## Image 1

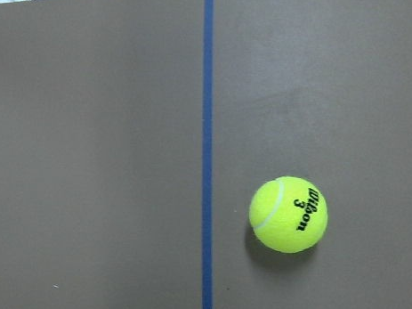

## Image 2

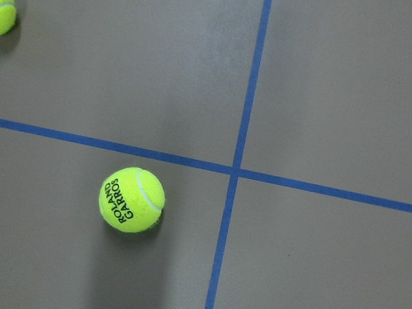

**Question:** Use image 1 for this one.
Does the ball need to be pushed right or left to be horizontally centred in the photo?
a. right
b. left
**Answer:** b. left

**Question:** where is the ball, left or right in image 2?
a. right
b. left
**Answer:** b. left

